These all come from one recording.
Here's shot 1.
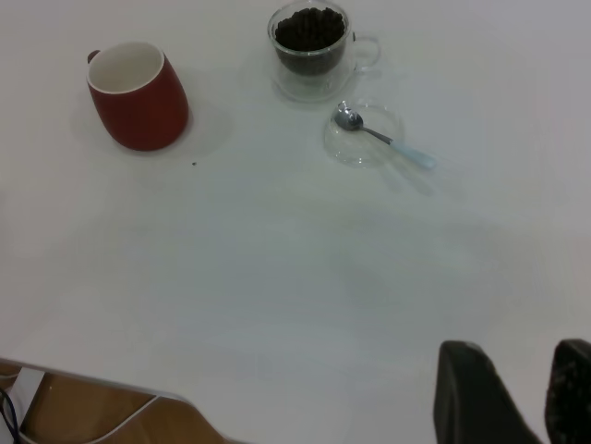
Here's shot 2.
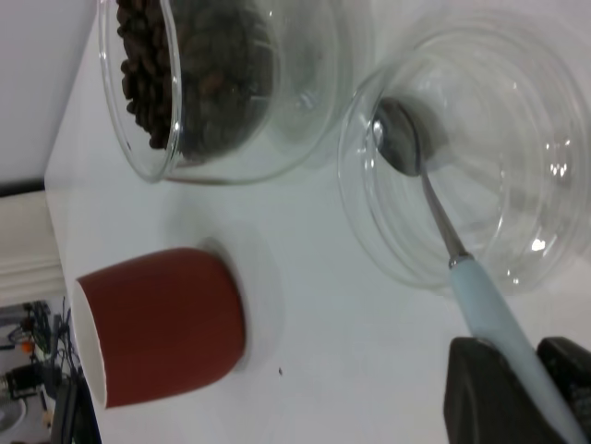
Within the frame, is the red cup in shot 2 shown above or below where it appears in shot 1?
below

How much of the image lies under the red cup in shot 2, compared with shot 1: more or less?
less

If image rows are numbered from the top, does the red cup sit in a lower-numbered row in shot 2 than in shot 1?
no

